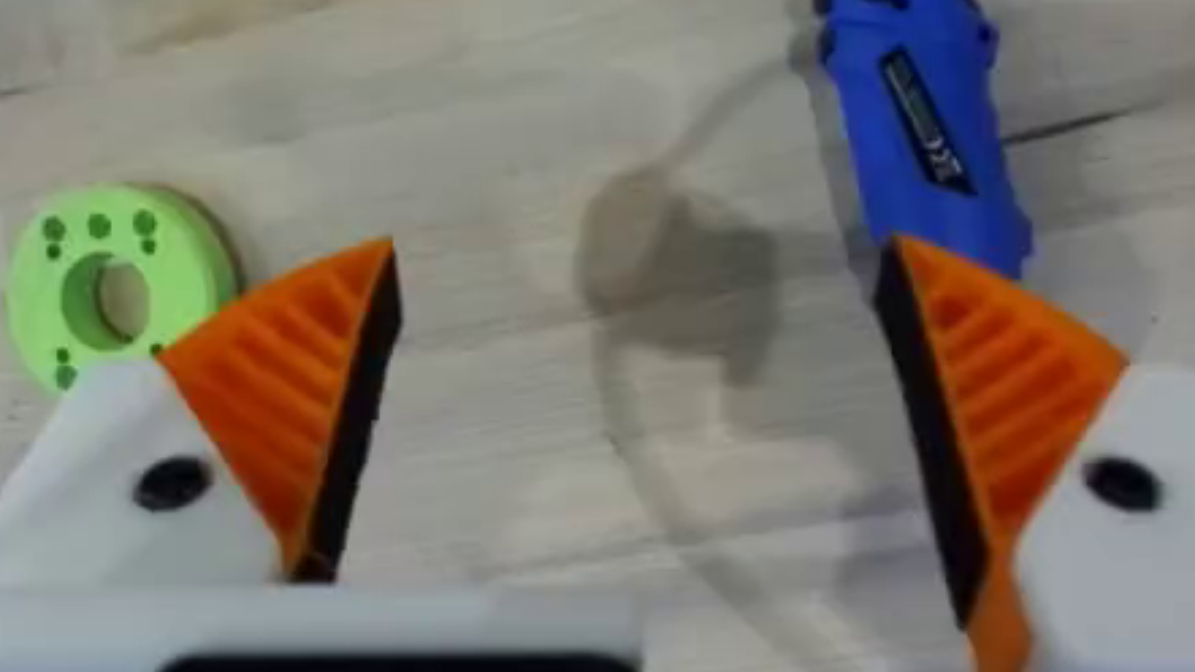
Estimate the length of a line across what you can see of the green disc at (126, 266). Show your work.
Actual size ≈ 8.8 cm
Opposite edges: (8, 314), (215, 231)
Size in the image = sqrt((215 - 8)^2 + (314 - 231)^2) = 223 px
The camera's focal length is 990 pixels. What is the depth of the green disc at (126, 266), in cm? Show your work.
Depth = focal length * actual size / size in the image = 990 * 8.8 / 223 = 39.1 cm
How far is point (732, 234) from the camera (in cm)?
35.9
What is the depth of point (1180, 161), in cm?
33.5
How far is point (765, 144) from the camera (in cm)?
35.6
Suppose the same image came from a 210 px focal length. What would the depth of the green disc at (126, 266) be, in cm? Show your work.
Depth = focal length * actual size / size in the image = 210 * 8.8 / 223 = 8.3 cm
